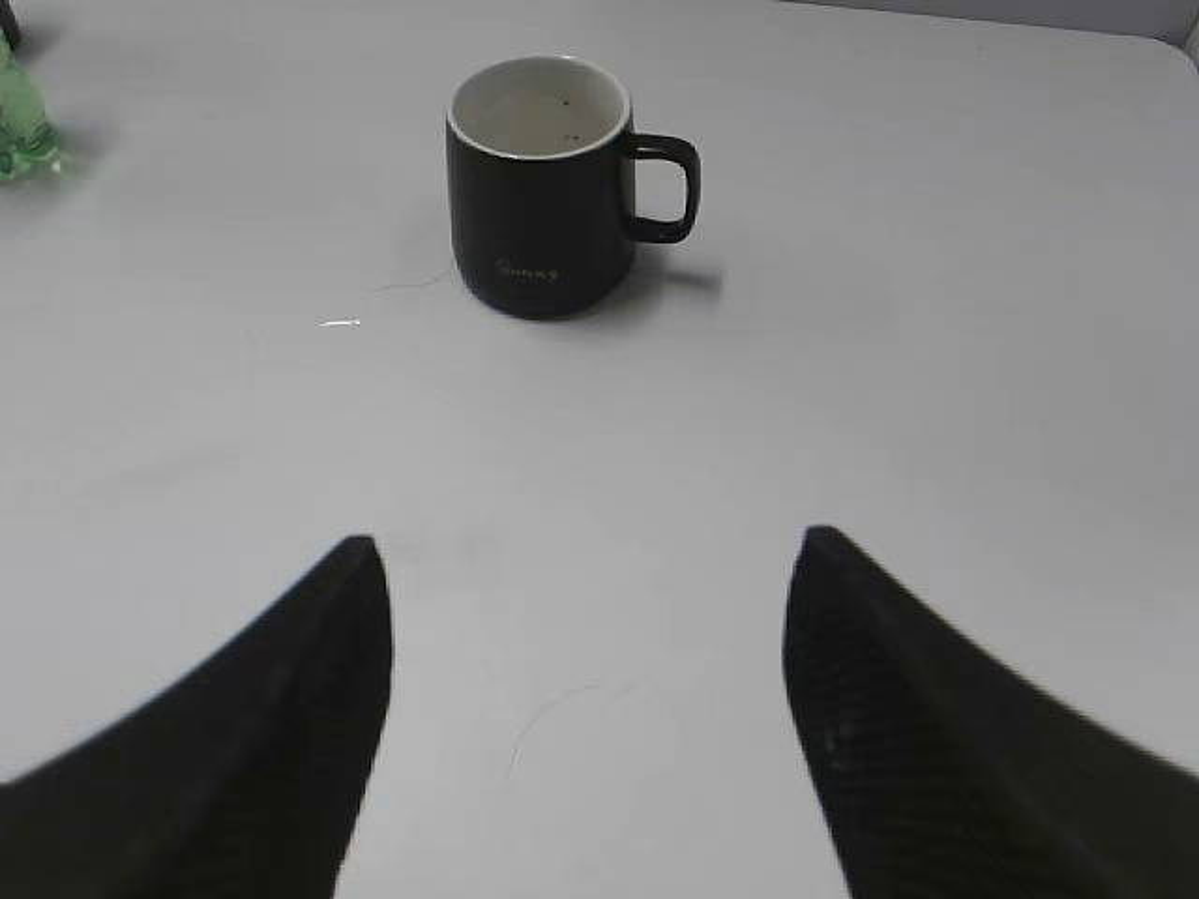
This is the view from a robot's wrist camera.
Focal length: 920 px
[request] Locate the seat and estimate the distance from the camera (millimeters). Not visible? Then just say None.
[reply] None
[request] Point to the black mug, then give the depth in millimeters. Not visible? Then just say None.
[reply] (540, 182), 370mm
